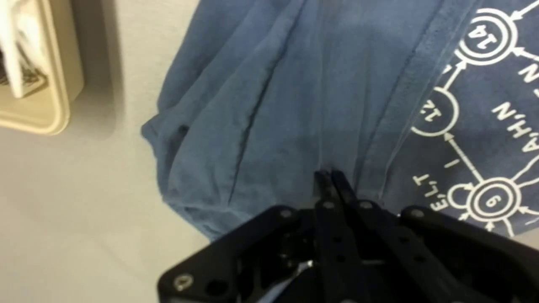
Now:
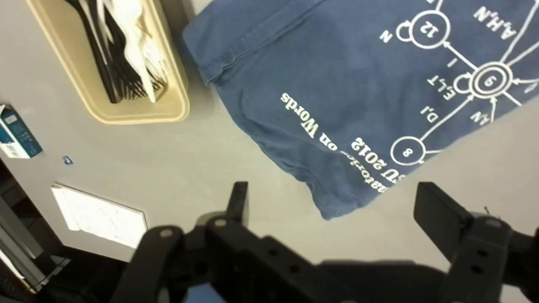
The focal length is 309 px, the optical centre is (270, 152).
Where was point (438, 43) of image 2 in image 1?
[438, 132]
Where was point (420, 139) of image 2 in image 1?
hidden
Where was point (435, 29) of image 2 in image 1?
[437, 113]
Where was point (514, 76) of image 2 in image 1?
[522, 203]
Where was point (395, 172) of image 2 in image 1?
hidden
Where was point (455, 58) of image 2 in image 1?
[457, 159]
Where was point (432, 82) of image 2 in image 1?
[418, 181]
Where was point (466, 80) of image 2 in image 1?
[466, 192]
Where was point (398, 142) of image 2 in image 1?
hidden
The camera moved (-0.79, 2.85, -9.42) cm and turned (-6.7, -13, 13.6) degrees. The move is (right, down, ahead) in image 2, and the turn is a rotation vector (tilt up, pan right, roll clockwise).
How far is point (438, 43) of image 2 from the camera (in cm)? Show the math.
Match in image 1: (438, 132)
Lens distortion: small
With the camera's turn undone = (438, 132) rotated by (6.7, 13, -13.6) degrees = (532, 32)
Parallax in x = 532 − 438 = 94 px
Pixels from centre = 532 − 270 = 262 px
Depth = (focal length × move right − pixels from centre × move ahead) ÷ parallax = (309 × (-0.79) − 262 × (-9.42)) ÷ 94 = (-244.11 − (-2468.04)) ÷ 94 = 2223.93 ÷ 94 = 23.7 cm
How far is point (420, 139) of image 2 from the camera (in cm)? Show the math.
Match in image 1: hidden, so can't triangulate
Estimated depth ≈ 26.3 cm
